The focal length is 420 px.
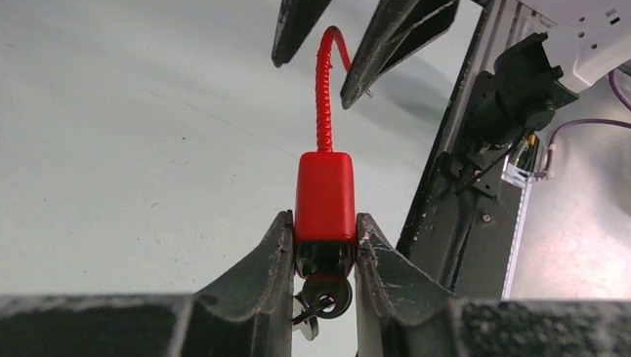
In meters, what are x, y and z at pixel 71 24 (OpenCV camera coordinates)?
(-0.275, -0.174, 0.479)

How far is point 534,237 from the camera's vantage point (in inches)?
20.47

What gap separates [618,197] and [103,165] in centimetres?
67.3

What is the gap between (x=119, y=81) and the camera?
46.5cm

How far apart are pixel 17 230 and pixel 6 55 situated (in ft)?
0.641

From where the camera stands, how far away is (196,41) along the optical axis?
51.3 centimetres

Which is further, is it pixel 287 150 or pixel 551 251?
pixel 551 251

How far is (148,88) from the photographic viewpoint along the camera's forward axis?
0.470 metres

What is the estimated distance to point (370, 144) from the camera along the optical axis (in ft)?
1.696

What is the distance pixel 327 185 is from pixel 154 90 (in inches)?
15.86

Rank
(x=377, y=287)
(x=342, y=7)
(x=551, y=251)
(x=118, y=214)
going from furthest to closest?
(x=342, y=7) → (x=551, y=251) → (x=118, y=214) → (x=377, y=287)

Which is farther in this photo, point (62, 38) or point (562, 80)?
point (62, 38)

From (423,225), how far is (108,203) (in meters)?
0.333

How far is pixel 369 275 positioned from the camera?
0.090 metres

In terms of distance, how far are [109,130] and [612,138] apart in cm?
71.1

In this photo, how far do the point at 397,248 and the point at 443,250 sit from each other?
5.6 centimetres

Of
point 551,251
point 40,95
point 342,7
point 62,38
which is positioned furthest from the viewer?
point 342,7

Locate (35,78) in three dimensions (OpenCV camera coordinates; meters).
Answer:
(-0.290, -0.104, 0.443)

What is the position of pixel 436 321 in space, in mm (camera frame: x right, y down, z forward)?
(10, 12, 35)

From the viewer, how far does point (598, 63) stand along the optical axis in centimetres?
40.0

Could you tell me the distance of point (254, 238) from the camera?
1.416 feet

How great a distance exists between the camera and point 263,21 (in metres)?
0.553

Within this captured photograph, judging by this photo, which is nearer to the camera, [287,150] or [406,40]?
[406,40]
